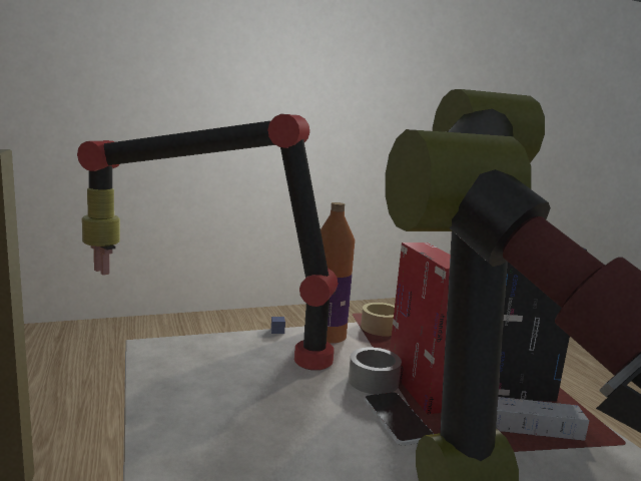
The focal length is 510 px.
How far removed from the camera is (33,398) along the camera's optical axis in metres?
2.404

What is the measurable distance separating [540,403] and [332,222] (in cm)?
52.8

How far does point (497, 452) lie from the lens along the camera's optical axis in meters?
0.581

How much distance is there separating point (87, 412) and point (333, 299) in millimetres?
1742

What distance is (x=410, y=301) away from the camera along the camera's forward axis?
0.961 metres

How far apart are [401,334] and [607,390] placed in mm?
696

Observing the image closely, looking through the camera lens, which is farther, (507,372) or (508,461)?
(507,372)

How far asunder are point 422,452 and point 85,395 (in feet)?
7.488

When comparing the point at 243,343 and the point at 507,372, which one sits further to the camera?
the point at 243,343

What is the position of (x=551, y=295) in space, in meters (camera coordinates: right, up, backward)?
(0.161, -0.038, -0.356)

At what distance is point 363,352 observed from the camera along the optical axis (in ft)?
3.337

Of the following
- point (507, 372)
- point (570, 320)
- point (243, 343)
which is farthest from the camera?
point (243, 343)

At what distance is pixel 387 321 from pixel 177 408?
53.1 centimetres

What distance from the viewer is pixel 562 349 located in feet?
3.099

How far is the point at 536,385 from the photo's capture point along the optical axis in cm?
96.0

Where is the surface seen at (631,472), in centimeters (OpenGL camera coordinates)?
(47.4, -35.3, -78.0)

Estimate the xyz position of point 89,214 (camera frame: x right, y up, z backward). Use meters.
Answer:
(-0.496, 0.055, -1.101)

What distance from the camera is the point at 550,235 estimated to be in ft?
1.174

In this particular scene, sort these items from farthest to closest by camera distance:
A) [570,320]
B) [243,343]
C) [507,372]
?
[243,343], [507,372], [570,320]

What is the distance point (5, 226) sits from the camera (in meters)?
1.548

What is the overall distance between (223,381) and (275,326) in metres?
0.241

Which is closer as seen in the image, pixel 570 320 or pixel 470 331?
pixel 570 320

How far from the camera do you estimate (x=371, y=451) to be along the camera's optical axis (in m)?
0.786
